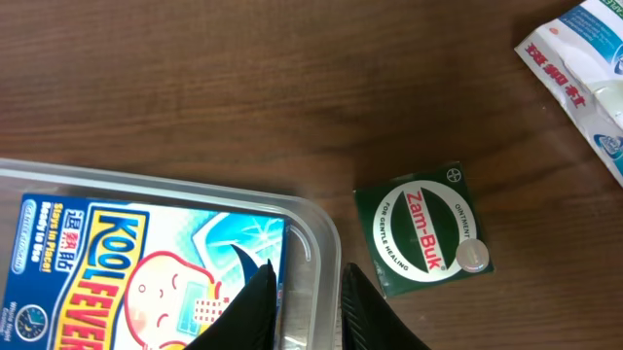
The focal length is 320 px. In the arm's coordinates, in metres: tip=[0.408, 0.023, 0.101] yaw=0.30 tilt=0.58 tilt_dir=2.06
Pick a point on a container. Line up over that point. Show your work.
Container: at (26, 176)
Where the gripper would land: (330, 252)
Gap right in the picture ≈ -0.225 m
Gap up in the picture ≈ 0.050 m
Picture right, in the arm's axes = (cos(yaw), sin(yaw)) = (cos(0.30), sin(0.30)) = (0.955, 0.296)
Picture up, in the arm's axes = (-sin(yaw), cos(yaw)) = (-0.296, 0.955)
Move = gap right · picture right + gap up · picture up = -0.225 · (0.955, 0.296) + 0.050 · (-0.296, 0.955) = (-0.230, -0.019) m
Goal = tip + move = (0.408, 0.023) + (-0.230, -0.019) = (0.178, 0.004) m
Distance to move = √((-0.230)² + (-0.019)²) = 0.231 m
Already lined up (within 0.02 m)? 0.231 ≥ 0.02, so no
